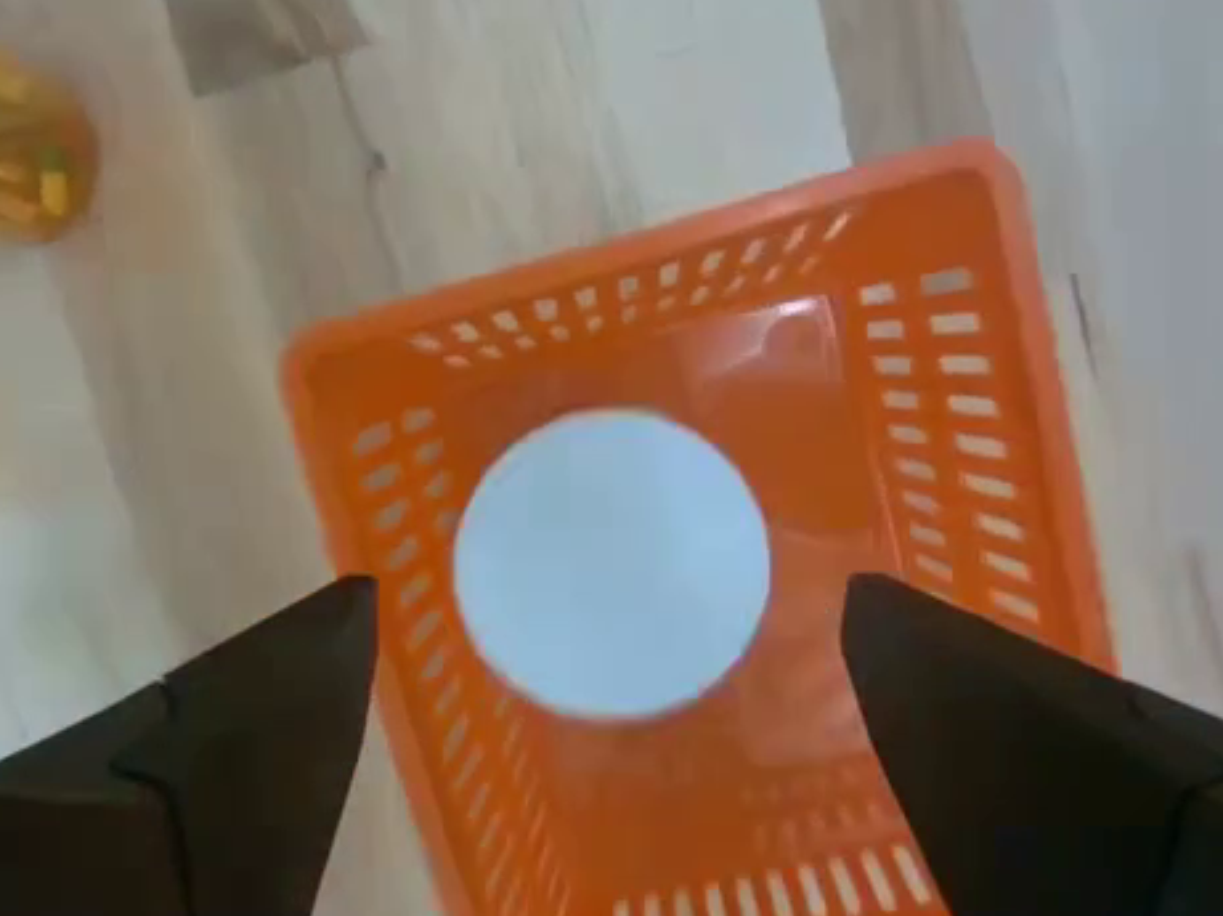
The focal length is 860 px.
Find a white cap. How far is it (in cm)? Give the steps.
Pixel: (614, 537)
Edges: (454, 564), (768, 564)
Size in pixels = 768 - 454 = 314 px
Real size: about 4.3 cm
Depth = focal length * real size / size in pixels = 860 * 4.3 / 314 = 11.8 cm
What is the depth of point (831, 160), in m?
0.18
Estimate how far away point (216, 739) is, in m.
0.07
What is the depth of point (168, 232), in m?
0.19
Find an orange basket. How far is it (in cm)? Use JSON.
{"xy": [813, 319], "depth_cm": 17.9}
